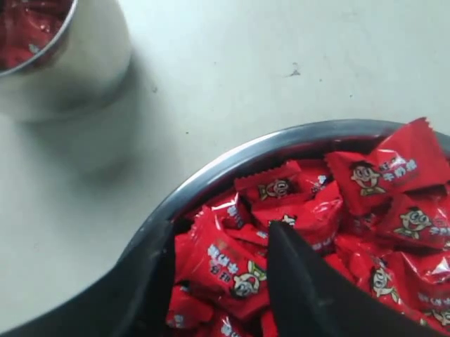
Q1. What lateral offset do the fingertips have to make up to be aligned with the red candy at pixel x=408, y=161? Roughly is fine. Answer in a sentence.
A1. The arm's lateral step to align the jaws with the red candy at pixel x=408, y=161 is 8 cm right.

Q2. Left or right: which way must the jaws travel to line up with the steel bowl at pixel x=77, y=71? Answer in a sentence.
A2. To center on the steel bowl at pixel x=77, y=71, the arm must translate left.

Q3. How far ahead of the fingertips is the red candy at pixel x=408, y=161, measured along the gripper's pointing direction? Roughly is fine. Answer in a sentence.
A3. Along the gripper's pointing direction, the red candy at pixel x=408, y=161 lies ahead of the fingertips by 3 cm.

Q4. 5 cm forward along the gripper axis — would that still leave it short of the steel bowl at pixel x=77, y=71?
A4. No

